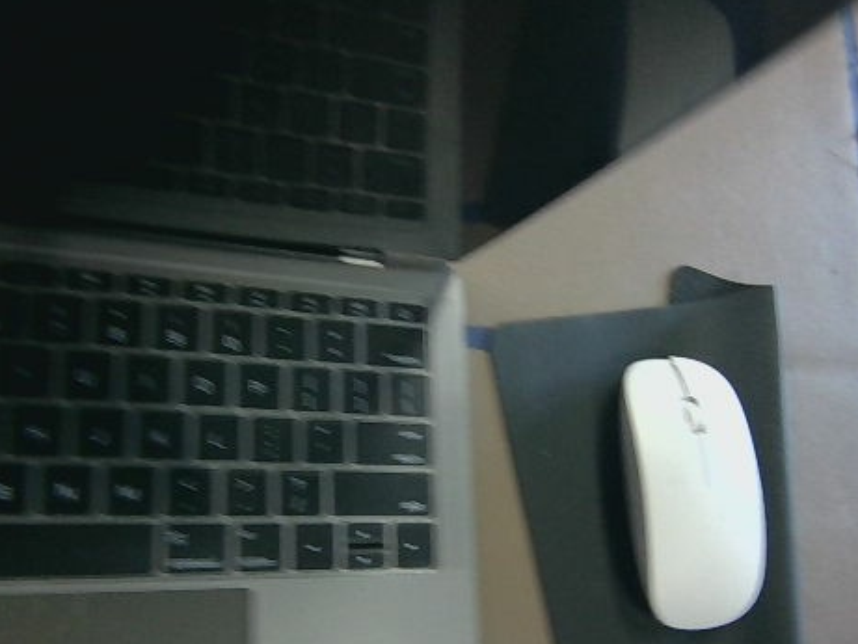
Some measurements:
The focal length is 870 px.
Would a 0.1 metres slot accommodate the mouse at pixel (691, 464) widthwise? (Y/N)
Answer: Y
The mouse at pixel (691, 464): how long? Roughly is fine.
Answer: 0.11 metres
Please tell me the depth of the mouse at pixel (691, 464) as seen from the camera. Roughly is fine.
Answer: 0.35 metres
